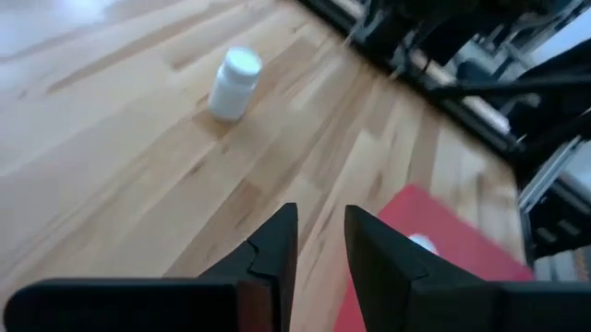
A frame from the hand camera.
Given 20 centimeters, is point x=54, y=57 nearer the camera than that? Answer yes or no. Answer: No.
